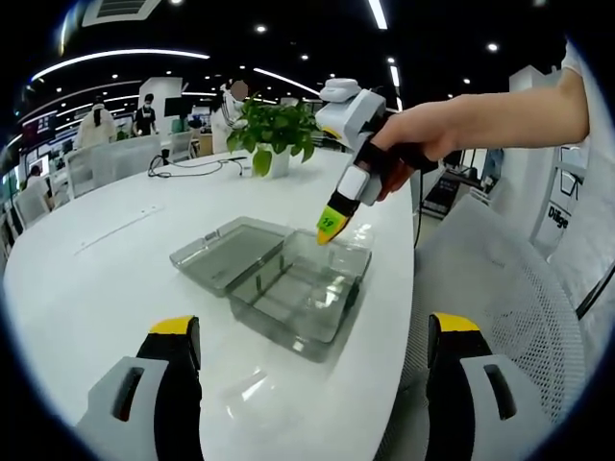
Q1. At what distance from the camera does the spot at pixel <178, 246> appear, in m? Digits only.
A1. 0.294

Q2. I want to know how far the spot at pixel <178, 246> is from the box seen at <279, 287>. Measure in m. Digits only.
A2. 0.199

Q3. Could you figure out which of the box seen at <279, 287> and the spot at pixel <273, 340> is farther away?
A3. box seen at <279, 287>

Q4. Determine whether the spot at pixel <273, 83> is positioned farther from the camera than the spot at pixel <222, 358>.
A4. Yes.

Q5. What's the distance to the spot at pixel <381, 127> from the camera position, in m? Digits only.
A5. 0.187

